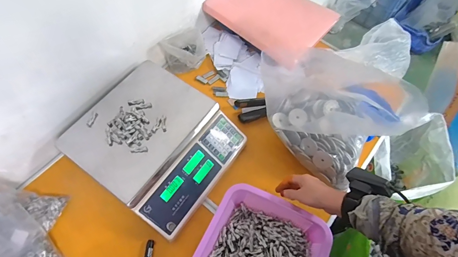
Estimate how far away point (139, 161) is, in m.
0.566
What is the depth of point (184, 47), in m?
0.703
